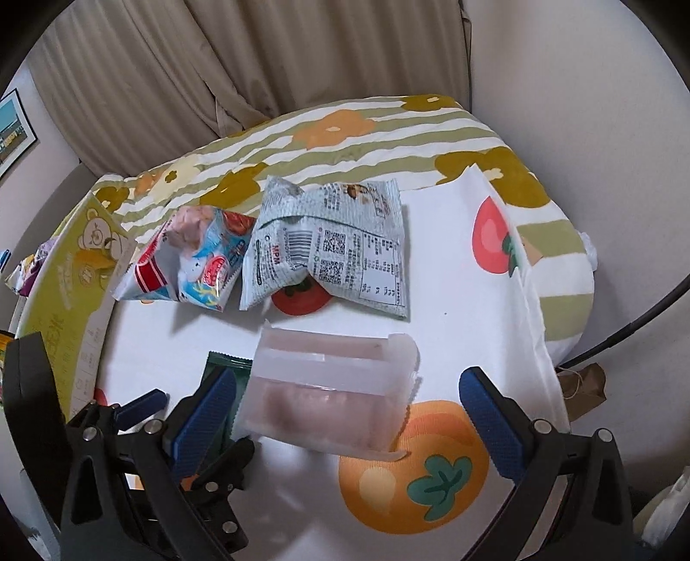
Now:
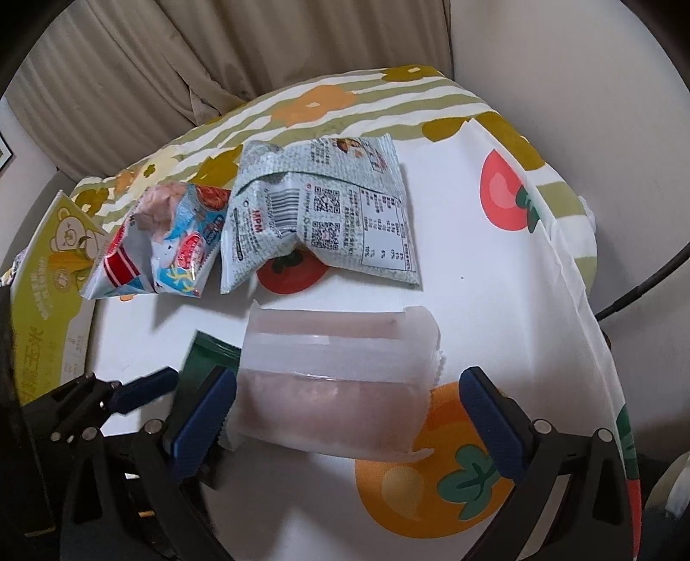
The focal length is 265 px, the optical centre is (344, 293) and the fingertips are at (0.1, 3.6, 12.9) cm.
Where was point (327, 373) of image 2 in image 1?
[321, 383]
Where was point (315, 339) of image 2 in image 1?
[314, 357]
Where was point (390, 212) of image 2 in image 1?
[387, 254]
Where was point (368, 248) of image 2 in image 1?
[365, 284]
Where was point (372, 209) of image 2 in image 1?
[372, 251]
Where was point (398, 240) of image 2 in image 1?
[392, 279]
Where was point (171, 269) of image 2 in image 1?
[198, 283]
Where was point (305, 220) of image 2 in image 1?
[315, 258]
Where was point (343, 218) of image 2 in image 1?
[346, 258]
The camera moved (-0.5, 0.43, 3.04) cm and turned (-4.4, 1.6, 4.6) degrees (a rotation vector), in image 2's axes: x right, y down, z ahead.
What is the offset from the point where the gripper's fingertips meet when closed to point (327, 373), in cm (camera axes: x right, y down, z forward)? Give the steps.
In image 1: (321, 383)
Lens distortion: too large to triangulate
Depth by eye ≈ 11.3 cm
Right of the camera = (x - centre x) * depth / focal length = (327 - 344) * 11.3 / 265 = -0.7 cm
Down from the camera = (y - centre y) * depth / focal length = (373 - 293) * 11.3 / 265 = 3.4 cm
Offset = (right, down, depth) - fingertips = (-0.7, 3.4, 11.3) - (0.1, 3.6, 12.9) = (-0.8, -0.2, -1.6) cm
Between the fingers? yes
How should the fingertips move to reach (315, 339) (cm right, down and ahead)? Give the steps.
In image 1: (314, 357)
Lens distortion: small
Without the rotation = (314, 357) rotated by (4.4, -1.6, -4.6) degrees = (311, 338)
Parallax in x = 311 - 315 = -4 px, too small to triangulate
Depth by eye ≈ 12.1 cm
Right of the camera = (x - centre x) * depth / focal length = (315 - 344) * 12.1 / 265 = -1.3 cm
Down from the camera = (y - centre y) * depth / focal length = (339 - 293) * 12.1 / 265 = 2.1 cm
Offset = (right, down, depth) - fingertips = (-1.3, 2.1, 12.1) - (0.1, 3.6, 12.9) = (-1.4, -1.5, -0.8) cm
Between the fingers? maybe
